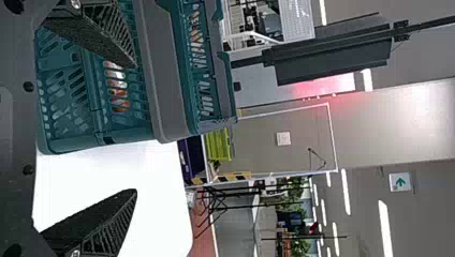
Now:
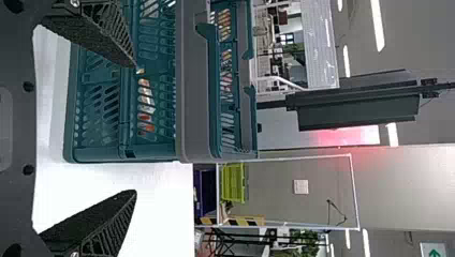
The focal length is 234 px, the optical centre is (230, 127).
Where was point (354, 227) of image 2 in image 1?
[333, 169]
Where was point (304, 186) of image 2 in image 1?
[286, 138]
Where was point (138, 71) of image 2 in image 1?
hidden
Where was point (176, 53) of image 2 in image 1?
[137, 27]
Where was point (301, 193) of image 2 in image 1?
[283, 144]
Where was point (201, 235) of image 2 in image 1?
[194, 193]
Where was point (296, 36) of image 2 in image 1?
out of view
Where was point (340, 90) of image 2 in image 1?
[315, 40]
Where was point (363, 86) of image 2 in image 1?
[338, 34]
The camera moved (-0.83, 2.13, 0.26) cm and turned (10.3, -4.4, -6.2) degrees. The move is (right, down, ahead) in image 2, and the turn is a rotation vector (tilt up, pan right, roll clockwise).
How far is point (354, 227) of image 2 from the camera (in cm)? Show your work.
In image 1: (333, 169)
Lens distortion: small
Corrected for the turn = (333, 169) rotated by (-10.3, 4.4, 6.2) degrees = (354, 230)
Parallax in y = 230 - 227 = 3 px, too small to triangulate
Estimated depth ≈ 181.1 cm
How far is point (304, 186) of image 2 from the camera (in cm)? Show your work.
In image 1: (286, 138)
Lens distortion: small
Corrected for the turn = (286, 138) rotated by (-10.3, 4.4, 6.2) degrees = (303, 189)
Parallax in y = 189 - 186 = 3 px, too small to triangulate
Estimated depth ≈ 213.2 cm
